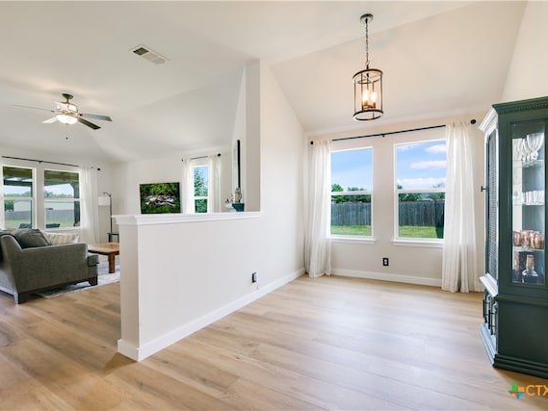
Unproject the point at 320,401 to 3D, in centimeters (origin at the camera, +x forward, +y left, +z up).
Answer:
(164, -28, -117)

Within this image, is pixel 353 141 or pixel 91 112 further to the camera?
pixel 91 112

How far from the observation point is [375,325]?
2.65 metres

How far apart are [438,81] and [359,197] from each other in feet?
6.36

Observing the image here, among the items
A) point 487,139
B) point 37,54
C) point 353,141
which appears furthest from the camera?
point 353,141

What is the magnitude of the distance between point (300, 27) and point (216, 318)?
319 cm

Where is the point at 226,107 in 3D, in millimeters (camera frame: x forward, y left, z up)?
(4781, 801, 1680)

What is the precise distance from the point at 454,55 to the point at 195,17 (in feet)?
9.52

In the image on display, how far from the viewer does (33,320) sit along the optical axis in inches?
116

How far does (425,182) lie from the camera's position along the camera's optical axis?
161 inches

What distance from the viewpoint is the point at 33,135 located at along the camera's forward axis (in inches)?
246

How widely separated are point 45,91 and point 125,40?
89.1 inches

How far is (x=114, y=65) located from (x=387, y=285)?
15.9 ft

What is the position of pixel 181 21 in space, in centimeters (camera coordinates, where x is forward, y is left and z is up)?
(291, 95, 191)

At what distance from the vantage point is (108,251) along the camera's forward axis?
487 cm

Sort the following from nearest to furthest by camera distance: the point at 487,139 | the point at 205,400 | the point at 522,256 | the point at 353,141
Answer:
the point at 205,400
the point at 522,256
the point at 487,139
the point at 353,141

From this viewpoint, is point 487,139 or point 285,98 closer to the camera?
point 487,139

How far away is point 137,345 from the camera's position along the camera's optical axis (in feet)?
7.05

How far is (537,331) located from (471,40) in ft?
9.57

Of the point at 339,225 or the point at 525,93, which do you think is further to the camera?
the point at 339,225

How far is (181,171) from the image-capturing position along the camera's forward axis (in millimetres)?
6807

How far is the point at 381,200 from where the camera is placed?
4321 mm

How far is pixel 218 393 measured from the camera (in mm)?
1742
